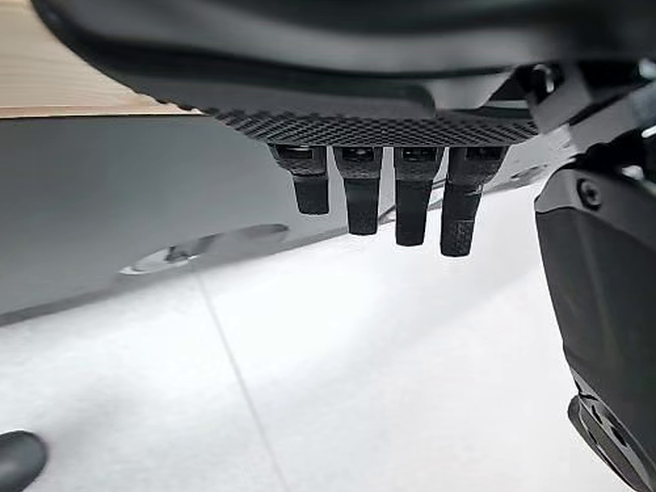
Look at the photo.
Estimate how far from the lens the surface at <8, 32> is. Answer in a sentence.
From where the picture was taken, the surface at <8, 32> is about 15.5 centimeters away.

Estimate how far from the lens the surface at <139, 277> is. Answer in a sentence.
From where the picture was taken, the surface at <139, 277> is about 55.7 centimeters away.

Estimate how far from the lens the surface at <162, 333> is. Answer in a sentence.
From where the picture was taken, the surface at <162, 333> is about 54.5 centimeters away.

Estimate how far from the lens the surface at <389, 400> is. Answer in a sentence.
From where the picture was taken, the surface at <389, 400> is about 66.1 centimeters away.

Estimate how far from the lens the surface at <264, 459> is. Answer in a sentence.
From where the picture was taken, the surface at <264, 459> is about 53.8 centimeters away.

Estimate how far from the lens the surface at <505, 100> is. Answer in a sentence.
From where the picture was taken, the surface at <505, 100> is about 6.7 centimeters away.

